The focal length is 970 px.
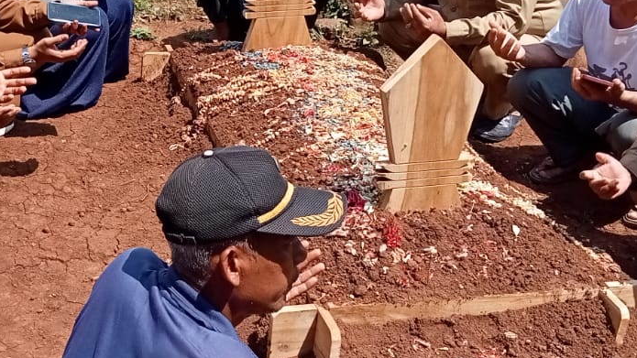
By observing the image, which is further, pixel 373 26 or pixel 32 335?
pixel 373 26

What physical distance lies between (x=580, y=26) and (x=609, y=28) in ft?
0.95

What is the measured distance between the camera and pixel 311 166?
4445 millimetres

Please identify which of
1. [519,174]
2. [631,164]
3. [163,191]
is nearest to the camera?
[163,191]

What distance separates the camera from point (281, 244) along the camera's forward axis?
203 centimetres

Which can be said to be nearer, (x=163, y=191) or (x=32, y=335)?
(x=163, y=191)

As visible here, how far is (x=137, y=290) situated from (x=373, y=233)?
6.98 feet

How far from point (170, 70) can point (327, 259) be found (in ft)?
9.05

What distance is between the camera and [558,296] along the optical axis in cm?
391

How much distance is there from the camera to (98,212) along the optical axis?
472cm

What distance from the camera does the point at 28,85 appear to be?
4.33 metres

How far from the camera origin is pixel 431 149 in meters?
4.08

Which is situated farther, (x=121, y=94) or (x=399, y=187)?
(x=121, y=94)

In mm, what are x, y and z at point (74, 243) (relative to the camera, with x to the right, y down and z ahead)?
(-1129, 299, 4419)

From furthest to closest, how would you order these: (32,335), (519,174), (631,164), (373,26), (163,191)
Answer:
(373,26)
(519,174)
(631,164)
(32,335)
(163,191)

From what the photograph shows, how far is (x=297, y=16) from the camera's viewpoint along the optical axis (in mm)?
6031

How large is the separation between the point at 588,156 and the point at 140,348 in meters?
4.05

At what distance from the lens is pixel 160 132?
18.2 ft

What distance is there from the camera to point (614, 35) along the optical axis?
5.08 m

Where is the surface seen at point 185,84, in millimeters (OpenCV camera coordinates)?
(-802, -572, 5844)

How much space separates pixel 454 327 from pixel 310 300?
545 mm

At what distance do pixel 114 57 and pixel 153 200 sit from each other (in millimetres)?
1598

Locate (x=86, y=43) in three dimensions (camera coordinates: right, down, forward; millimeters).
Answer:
(-1329, -784, 5485)
